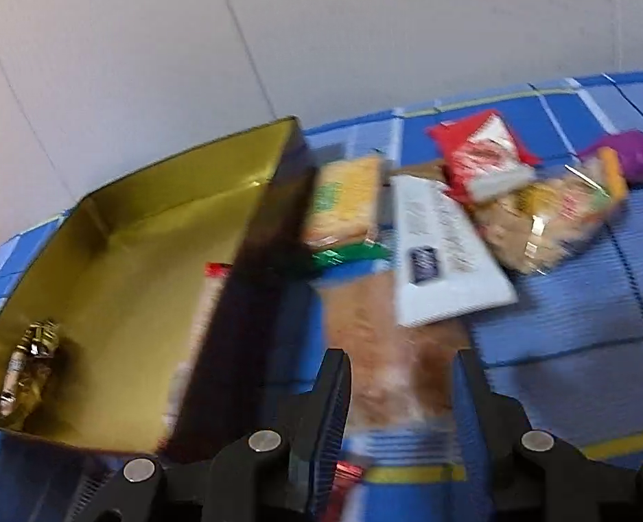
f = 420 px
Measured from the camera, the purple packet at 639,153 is 182 millimeters away.
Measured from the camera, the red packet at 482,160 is 215 millimeters away.
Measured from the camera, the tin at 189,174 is 386 millimeters away.
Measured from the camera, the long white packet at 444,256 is 181 millimeters away.
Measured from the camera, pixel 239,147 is 359 millimeters away.
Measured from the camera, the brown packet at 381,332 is 180 millimeters away.
